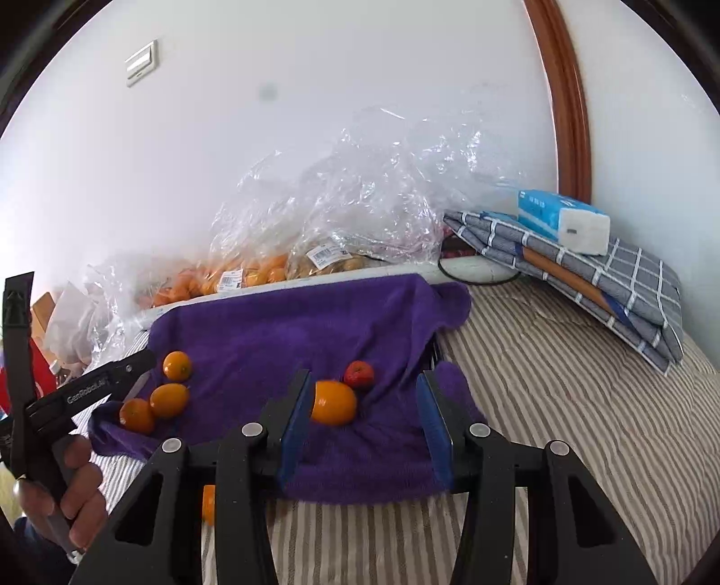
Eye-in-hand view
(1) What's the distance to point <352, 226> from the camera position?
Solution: 13.9 in
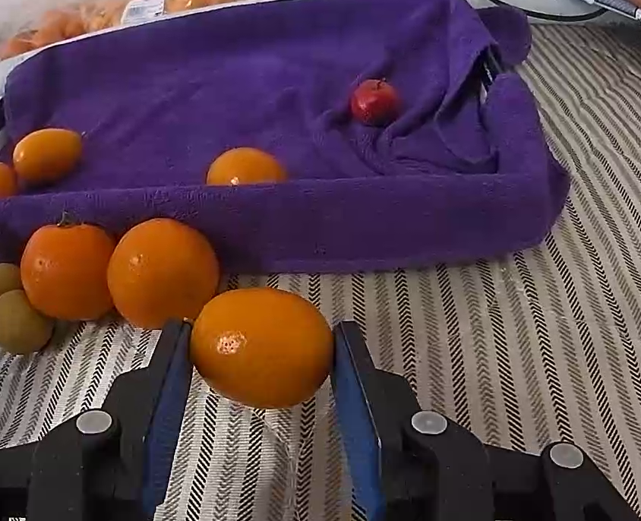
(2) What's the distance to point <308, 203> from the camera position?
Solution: 6.1 in
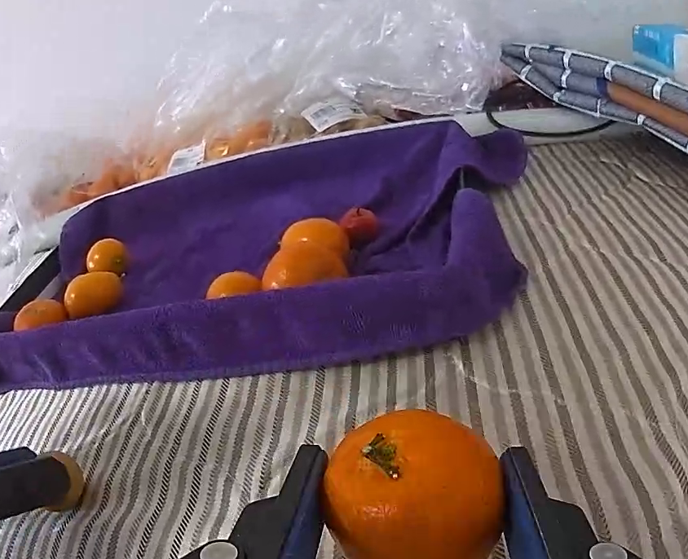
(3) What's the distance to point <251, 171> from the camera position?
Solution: 15.7 in
